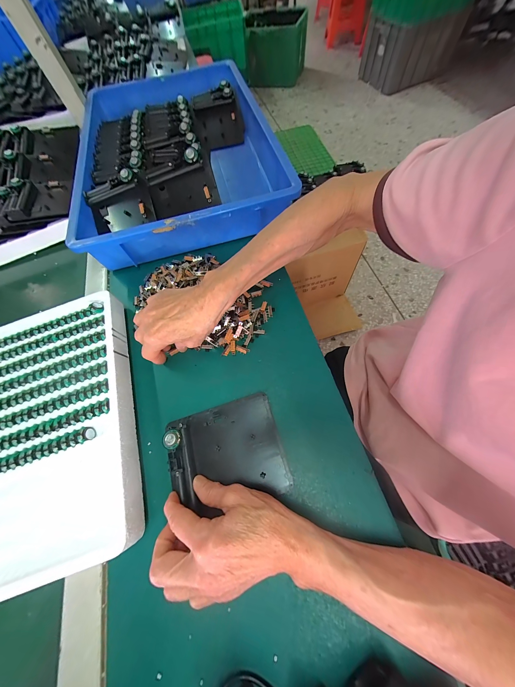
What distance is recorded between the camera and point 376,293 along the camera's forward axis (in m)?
1.21

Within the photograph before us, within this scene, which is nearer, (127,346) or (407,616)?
(407,616)

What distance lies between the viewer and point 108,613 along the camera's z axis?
0.700ft

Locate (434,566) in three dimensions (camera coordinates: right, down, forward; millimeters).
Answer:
(153, 193, 189)

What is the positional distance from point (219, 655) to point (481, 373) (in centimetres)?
33.7

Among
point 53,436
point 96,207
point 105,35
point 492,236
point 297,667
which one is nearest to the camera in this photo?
point 492,236

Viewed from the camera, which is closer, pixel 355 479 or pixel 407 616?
pixel 407 616

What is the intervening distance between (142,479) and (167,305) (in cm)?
19.7

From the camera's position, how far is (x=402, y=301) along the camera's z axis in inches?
46.67

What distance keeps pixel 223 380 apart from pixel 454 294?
0.865 ft

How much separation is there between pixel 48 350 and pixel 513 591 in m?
0.56

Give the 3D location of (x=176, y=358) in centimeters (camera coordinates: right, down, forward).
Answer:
(-11.6, 2.2, 31.5)

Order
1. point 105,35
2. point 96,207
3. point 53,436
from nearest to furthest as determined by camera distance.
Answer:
1. point 53,436
2. point 96,207
3. point 105,35

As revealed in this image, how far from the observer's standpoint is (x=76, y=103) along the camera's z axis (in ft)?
1.65

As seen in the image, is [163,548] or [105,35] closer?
[163,548]

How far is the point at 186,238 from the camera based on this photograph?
358 millimetres

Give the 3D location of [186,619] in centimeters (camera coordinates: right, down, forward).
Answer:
(-6.8, 26.5, 20.9)

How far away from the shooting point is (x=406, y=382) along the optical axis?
0.28 m

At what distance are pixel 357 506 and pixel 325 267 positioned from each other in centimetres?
89.8

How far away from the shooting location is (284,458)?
0.828 feet

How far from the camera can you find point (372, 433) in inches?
13.27

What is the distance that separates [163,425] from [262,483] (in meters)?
0.14

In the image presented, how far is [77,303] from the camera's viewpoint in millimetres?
332
